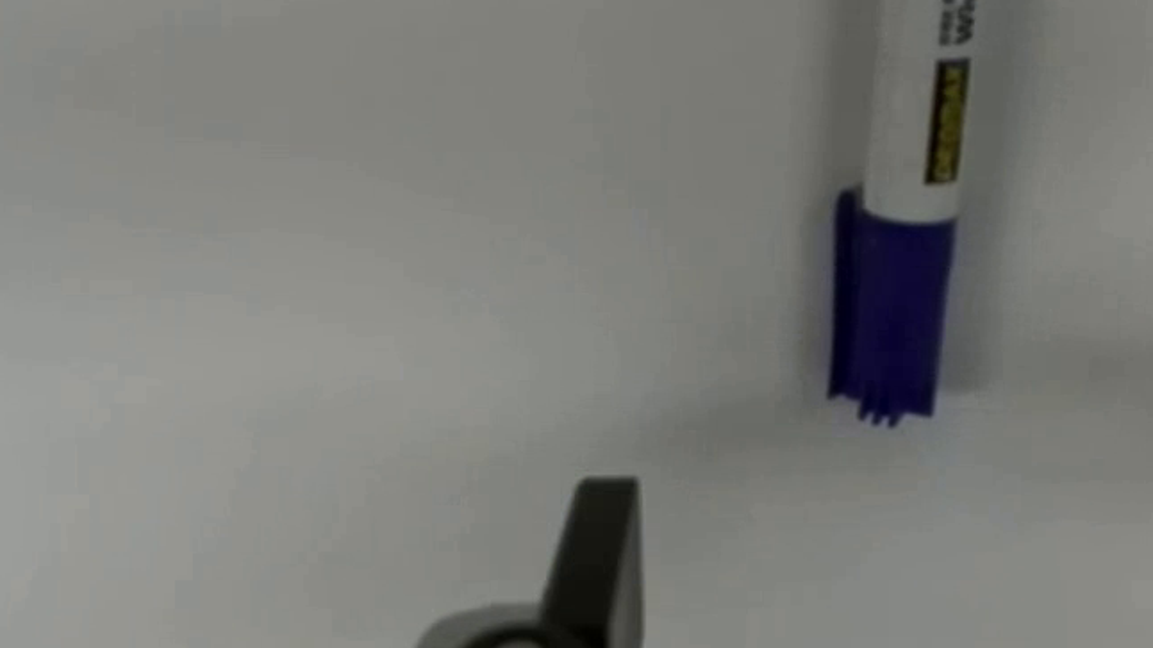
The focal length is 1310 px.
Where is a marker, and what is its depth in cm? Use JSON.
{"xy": [900, 207], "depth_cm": 20.8}
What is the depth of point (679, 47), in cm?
20.9
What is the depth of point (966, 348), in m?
0.235
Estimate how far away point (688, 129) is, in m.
0.216
